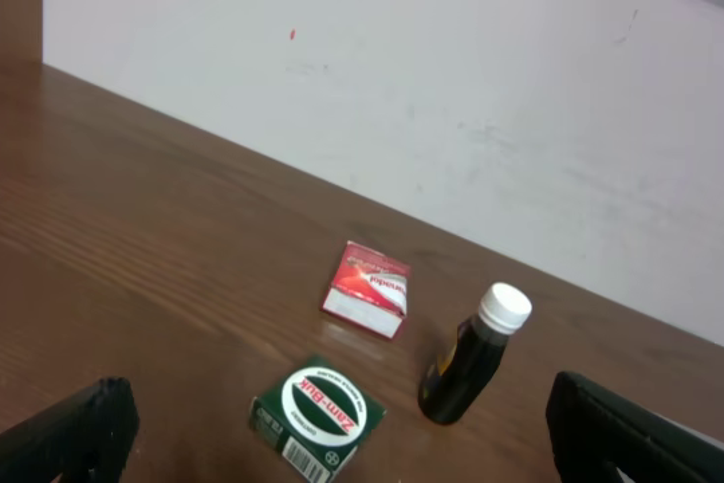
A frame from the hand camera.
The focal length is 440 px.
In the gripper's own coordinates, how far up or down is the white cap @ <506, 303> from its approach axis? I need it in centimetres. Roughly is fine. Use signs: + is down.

8

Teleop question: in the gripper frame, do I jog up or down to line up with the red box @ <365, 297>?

down

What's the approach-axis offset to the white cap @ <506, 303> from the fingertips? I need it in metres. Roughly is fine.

0.16

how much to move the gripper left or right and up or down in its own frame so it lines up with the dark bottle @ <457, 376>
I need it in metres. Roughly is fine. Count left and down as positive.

-0.09, 0.14

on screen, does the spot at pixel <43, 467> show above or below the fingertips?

below

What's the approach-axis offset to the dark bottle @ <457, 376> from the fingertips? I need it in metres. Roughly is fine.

0.16

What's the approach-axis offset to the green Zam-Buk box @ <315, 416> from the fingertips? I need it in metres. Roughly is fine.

0.11

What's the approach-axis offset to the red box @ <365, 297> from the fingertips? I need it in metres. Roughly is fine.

0.24

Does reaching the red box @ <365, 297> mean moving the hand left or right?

right

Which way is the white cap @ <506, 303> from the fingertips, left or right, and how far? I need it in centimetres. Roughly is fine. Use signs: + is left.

-11

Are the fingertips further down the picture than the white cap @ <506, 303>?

yes

